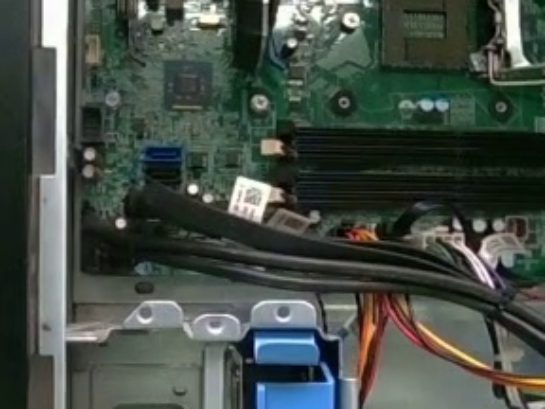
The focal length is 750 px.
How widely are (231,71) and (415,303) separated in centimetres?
13.9

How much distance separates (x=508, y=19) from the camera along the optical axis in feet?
1.162

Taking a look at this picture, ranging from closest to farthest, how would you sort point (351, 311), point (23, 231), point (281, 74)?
point (23, 231), point (351, 311), point (281, 74)

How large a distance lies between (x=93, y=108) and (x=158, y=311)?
0.165 m

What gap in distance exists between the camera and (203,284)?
13.19 inches

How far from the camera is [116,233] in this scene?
29.7cm

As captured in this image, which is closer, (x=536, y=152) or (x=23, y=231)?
(x=23, y=231)

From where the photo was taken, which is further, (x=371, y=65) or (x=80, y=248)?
(x=371, y=65)

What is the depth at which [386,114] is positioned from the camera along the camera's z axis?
0.352m

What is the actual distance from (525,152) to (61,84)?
0.233 metres

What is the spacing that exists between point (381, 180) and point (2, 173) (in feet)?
0.654

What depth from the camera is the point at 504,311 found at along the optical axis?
0.282 metres

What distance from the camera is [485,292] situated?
281mm

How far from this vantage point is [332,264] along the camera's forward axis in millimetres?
269

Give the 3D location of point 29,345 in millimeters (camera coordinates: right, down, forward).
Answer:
(-58, 34, 177)

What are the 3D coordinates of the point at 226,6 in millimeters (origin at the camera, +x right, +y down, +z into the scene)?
(-21, -89, 350)

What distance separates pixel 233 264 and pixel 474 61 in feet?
0.541

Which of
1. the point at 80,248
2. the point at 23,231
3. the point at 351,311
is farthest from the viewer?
the point at 80,248

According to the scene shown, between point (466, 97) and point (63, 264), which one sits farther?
point (466, 97)

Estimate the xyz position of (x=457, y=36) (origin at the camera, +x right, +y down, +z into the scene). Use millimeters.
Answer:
(86, -77, 357)

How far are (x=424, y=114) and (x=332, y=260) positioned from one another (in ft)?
0.377

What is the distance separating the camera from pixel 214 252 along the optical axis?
26.9 centimetres

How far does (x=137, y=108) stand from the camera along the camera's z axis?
0.341 metres
